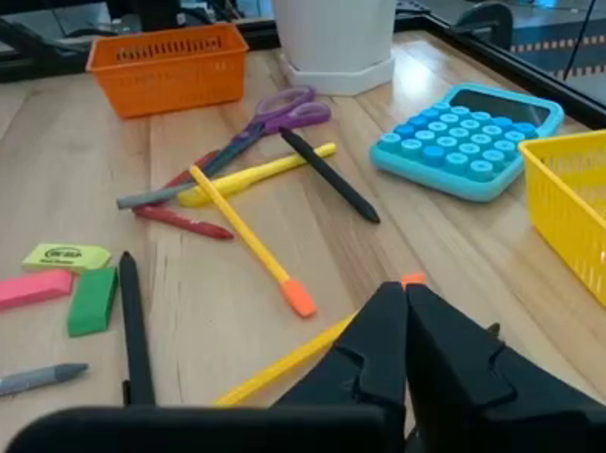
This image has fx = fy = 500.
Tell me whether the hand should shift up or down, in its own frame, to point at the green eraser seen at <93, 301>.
down

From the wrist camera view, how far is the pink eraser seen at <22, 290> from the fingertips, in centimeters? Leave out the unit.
27.9

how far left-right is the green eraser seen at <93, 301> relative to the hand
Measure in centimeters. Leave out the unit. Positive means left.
16.4

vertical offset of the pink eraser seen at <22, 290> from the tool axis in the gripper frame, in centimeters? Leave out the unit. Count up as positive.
-8.7

